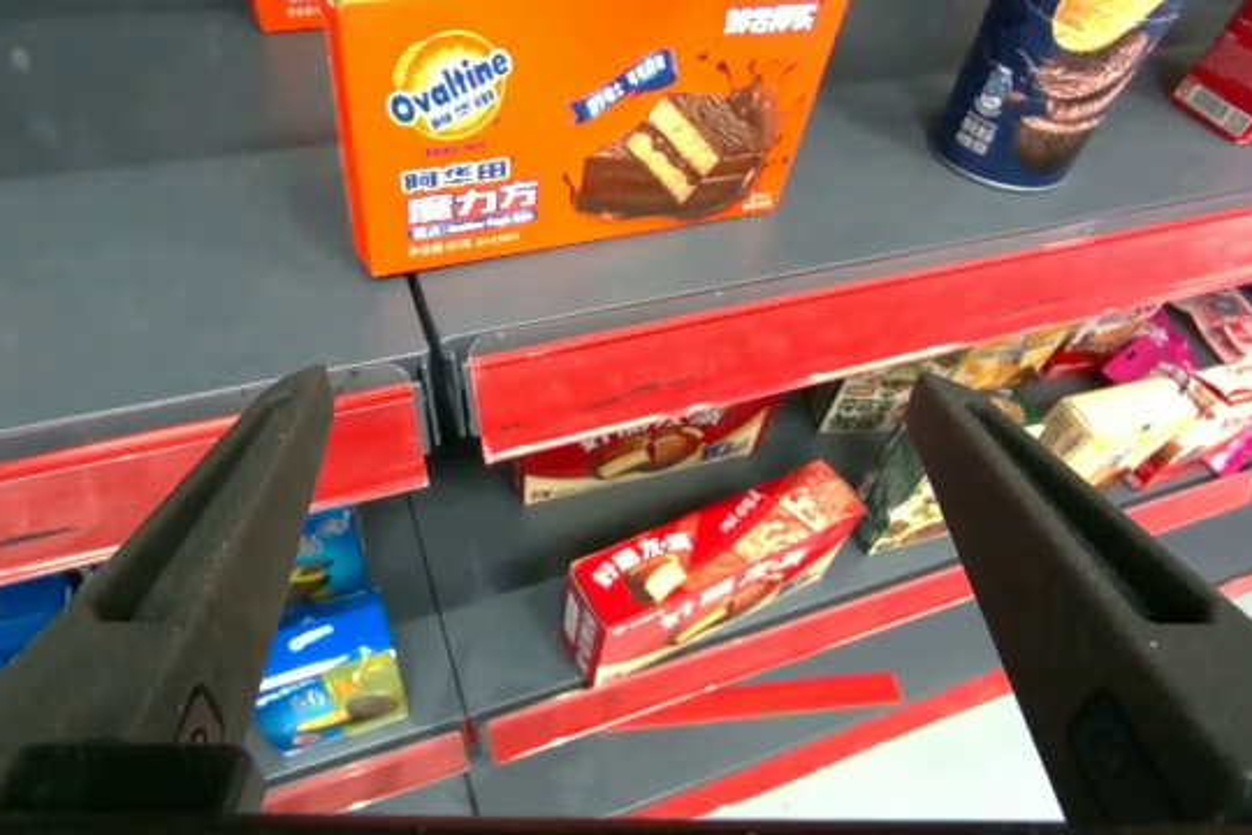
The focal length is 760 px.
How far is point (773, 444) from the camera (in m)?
0.755
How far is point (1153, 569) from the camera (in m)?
0.081
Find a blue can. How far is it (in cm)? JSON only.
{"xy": [1056, 54], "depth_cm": 29.7}
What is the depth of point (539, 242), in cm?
28.6
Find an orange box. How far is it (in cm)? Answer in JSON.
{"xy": [557, 124], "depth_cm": 25.1}
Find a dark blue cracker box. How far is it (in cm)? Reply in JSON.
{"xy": [330, 696], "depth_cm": 49.2}
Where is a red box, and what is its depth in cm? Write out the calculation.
Pixel: (692, 576)
Edge pixels: (564, 636), (853, 492)
Size in pixels = √((853 − 564)² + (636 − 492)²) = 323 px
True size ≈ 24.8 cm
Depth = focal length × true size ÷ size in pixels = 760 × 24.8 ÷ 323 = 58.4 cm
